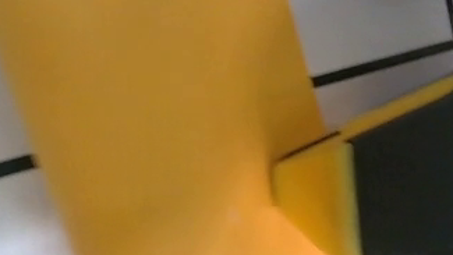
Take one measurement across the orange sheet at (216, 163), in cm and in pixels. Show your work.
Physical size ≈ 8.0 cm
Edge pixels: (61, 211), (324, 130)
Apparent size = √((324 − 61)² + (211 − 130)²) = 275 px
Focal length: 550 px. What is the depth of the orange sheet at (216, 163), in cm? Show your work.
Distance = focal length × physical size / apparent size = 550 × 8.0 / 275 = 16.0 cm
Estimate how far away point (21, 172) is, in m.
0.136
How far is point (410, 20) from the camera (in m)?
0.193
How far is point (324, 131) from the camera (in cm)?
17.7
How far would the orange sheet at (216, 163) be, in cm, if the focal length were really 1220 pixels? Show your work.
Distance = focal length × physical size / apparent size = 1220 × 8.0 / 275 = 35.5 cm
